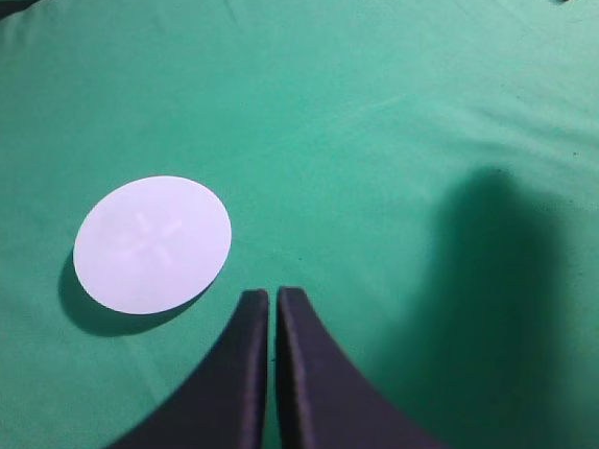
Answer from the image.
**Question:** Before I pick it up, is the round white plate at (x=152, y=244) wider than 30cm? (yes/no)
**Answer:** no

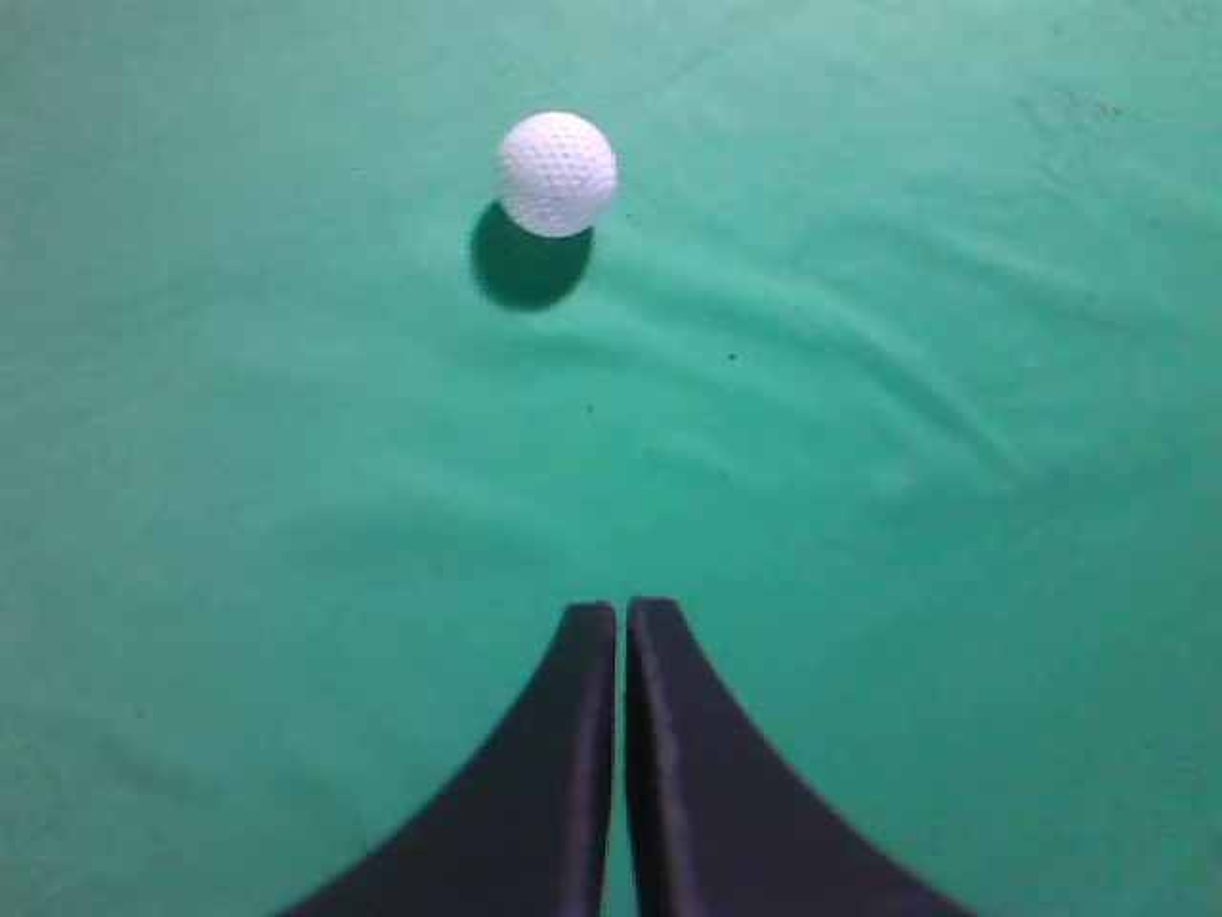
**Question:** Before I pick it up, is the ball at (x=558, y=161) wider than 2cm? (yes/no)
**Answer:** yes

